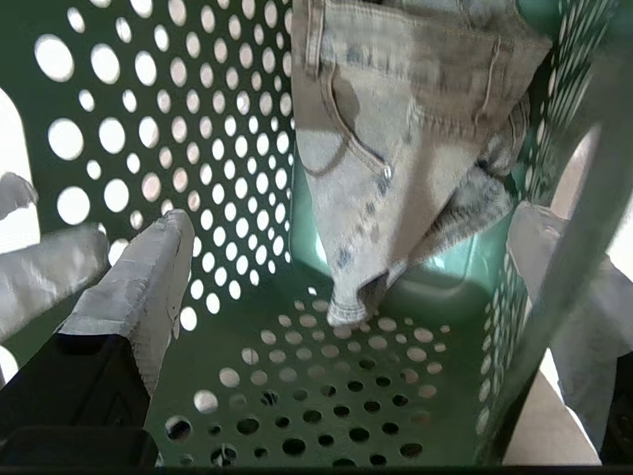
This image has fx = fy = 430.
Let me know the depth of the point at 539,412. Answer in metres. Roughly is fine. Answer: about 0.43 m
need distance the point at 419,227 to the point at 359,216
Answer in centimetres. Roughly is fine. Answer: about 5 cm
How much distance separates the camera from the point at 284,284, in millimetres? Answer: about 427 mm
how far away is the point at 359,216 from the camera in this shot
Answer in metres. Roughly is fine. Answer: about 0.34 m
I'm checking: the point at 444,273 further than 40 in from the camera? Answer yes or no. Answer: no
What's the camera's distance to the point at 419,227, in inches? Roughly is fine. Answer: about 13 in
